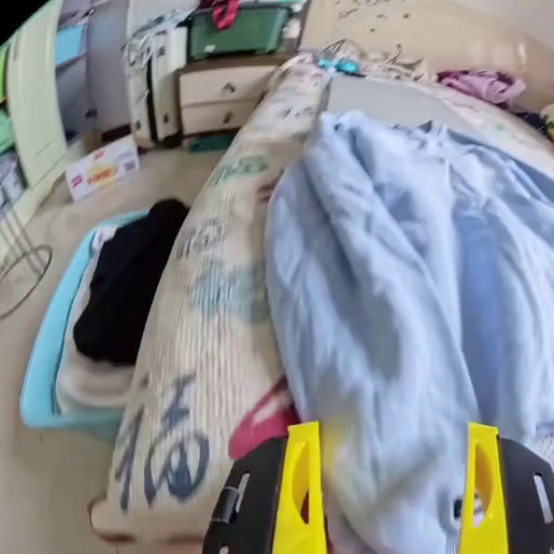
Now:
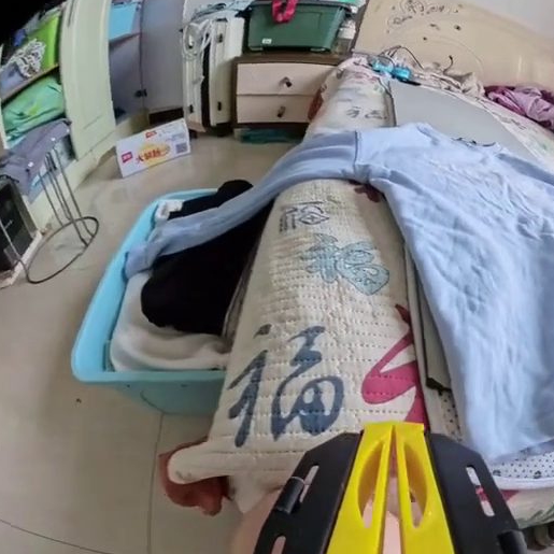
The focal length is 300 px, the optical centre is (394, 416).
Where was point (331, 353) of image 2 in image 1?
[200, 406]
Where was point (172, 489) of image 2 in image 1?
[102, 537]
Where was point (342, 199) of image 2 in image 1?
[244, 212]
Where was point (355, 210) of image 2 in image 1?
[254, 223]
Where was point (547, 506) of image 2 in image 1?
hidden
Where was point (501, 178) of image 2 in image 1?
[439, 162]
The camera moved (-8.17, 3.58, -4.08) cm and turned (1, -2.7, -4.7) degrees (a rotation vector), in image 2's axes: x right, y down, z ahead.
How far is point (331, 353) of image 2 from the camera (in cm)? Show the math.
Match in image 1: (200, 406)
Lens distortion: too large to triangulate
Estimated depth: about 24.3 cm
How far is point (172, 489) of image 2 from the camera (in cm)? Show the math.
Match in image 1: (102, 537)
Lens distortion: too large to triangulate
Estimated depth: about 29.6 cm
